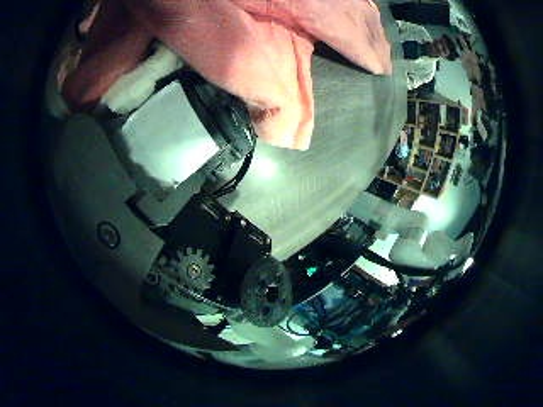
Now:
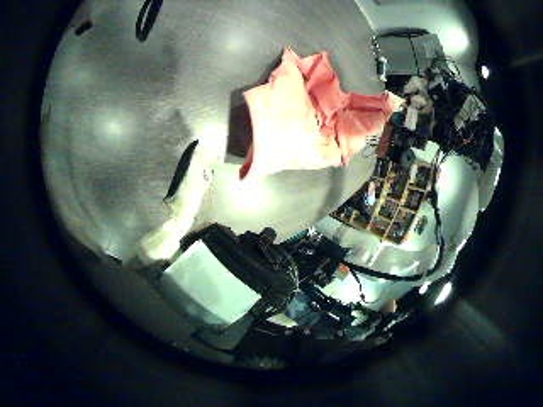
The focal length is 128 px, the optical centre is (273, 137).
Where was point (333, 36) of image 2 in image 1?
out of view
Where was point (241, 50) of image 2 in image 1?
out of view
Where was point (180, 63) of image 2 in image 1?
out of view
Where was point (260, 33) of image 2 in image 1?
out of view
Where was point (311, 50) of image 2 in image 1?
out of view
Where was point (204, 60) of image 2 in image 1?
out of view
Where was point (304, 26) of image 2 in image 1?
out of view
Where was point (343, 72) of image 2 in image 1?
out of view
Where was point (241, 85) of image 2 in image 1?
out of view
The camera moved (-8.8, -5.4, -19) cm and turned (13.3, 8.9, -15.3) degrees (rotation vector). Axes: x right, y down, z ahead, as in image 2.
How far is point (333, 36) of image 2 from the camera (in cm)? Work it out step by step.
Match in image 1: out of view, so can't triangulate
Depth by eye: about 30.6 cm
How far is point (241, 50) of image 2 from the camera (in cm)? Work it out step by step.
Match in image 1: out of view, so can't triangulate
Depth by eye: about 17.5 cm
